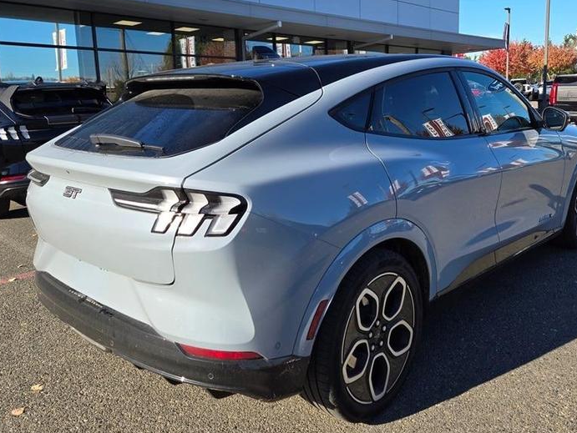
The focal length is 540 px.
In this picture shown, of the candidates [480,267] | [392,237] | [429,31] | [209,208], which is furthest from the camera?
[429,31]

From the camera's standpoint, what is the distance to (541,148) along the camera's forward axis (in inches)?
156

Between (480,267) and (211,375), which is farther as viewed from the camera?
(480,267)

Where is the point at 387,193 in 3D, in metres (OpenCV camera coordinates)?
(0.47, -0.11, 2.51)

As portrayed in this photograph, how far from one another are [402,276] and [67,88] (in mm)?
5709

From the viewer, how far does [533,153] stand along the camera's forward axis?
3.84m

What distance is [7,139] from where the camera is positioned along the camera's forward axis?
20.6 ft

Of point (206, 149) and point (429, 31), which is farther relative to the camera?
point (429, 31)

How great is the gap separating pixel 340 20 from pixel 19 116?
13063 mm

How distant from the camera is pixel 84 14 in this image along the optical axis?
13.4 m

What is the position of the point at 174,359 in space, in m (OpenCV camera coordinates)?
(-0.45, 0.57, 2.16)

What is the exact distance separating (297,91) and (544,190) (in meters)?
2.45

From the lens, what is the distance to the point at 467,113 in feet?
11.0

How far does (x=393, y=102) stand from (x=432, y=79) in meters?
0.50

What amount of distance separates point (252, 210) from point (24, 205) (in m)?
6.41

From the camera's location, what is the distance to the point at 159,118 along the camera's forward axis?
2.55 meters

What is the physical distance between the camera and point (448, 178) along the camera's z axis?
292 centimetres

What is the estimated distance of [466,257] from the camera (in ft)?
10.3

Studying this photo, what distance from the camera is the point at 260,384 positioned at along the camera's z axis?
2155 mm

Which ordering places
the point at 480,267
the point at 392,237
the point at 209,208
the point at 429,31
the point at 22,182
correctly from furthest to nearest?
1. the point at 429,31
2. the point at 22,182
3. the point at 480,267
4. the point at 392,237
5. the point at 209,208

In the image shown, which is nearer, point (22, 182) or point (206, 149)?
point (206, 149)

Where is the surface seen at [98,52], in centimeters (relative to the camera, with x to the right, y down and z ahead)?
(-483, -419, 1376)

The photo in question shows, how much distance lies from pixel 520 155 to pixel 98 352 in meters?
3.04
